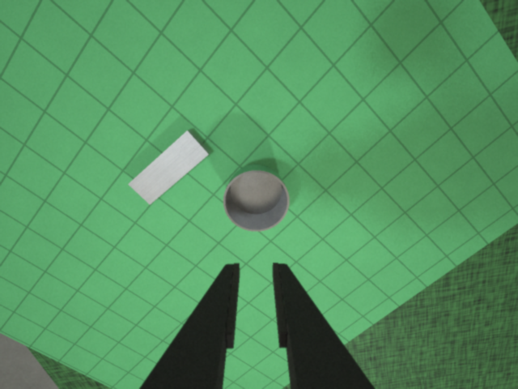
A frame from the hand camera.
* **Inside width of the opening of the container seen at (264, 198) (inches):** 1.8 inches
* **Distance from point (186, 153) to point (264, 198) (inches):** 2.8 inches
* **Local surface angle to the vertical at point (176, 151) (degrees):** 90 degrees
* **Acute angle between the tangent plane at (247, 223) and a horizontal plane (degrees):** 87 degrees
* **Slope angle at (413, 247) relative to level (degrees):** 0 degrees
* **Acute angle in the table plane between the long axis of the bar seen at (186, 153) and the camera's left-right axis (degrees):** 39 degrees
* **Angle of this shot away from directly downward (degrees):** 21 degrees
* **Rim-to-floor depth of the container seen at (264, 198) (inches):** 1.0 inches
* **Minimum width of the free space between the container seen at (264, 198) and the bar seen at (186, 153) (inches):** 1.0 inches
